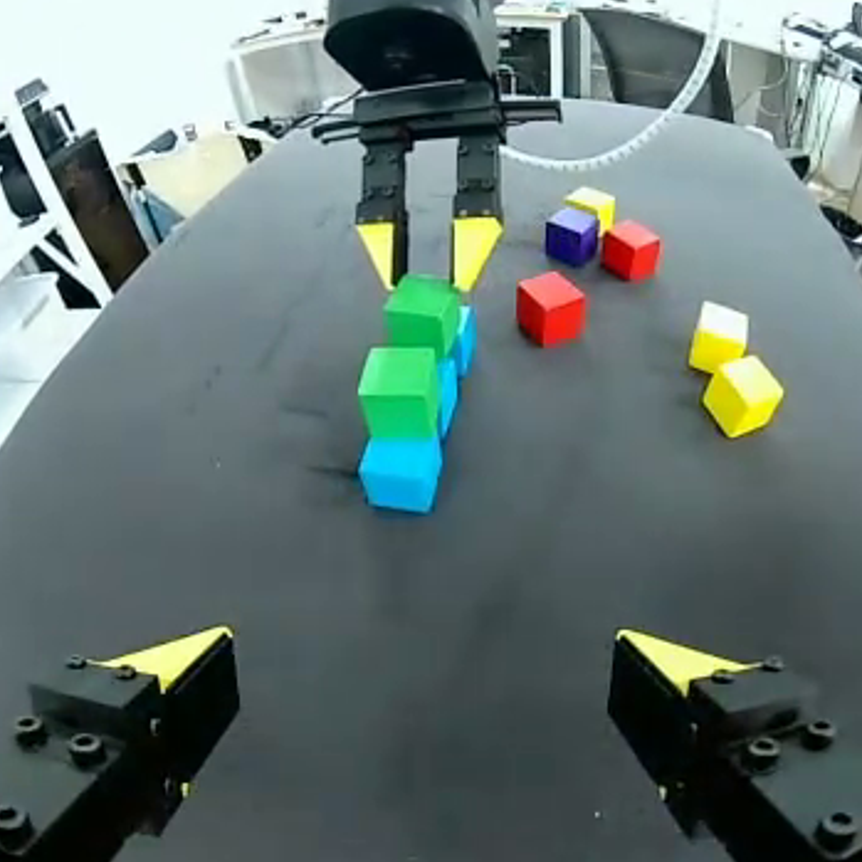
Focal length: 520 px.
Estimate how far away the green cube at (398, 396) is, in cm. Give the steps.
True size ≈ 4.0 cm
Edges: (398, 349), (398, 438)
Size in pixels = 438 − 349 = 89 px
Distance = focal length × true size / size in pixels = 520 × 4.0 / 89 = 23.4 cm
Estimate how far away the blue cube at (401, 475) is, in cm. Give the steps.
True size ≈ 3.5 cm
Edges: (359, 475), (438, 475)
Size in pixels = 438 − 359 = 79 px
Distance = focal length × true size / size in pixels = 520 × 3.5 / 79 = 23.0 cm
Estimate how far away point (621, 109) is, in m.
0.586
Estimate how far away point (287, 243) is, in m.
0.423
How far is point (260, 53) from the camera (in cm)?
233.7
